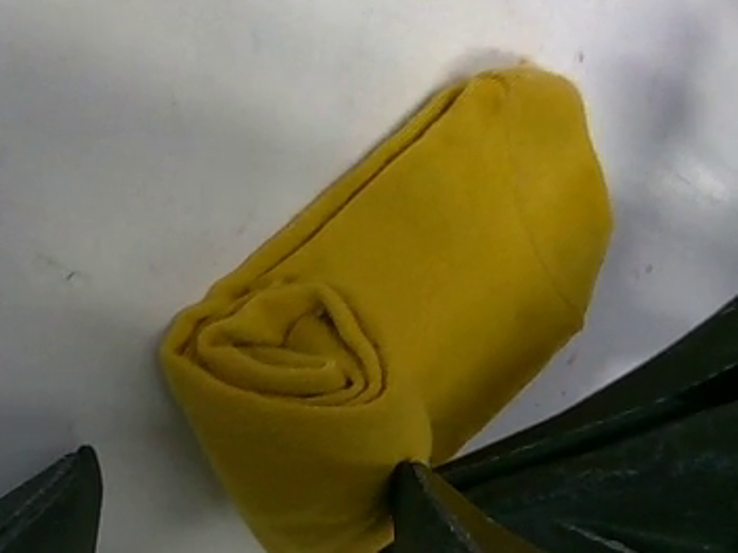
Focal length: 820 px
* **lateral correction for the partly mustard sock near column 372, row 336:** Right
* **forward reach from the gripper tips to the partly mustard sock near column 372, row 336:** 0.03m
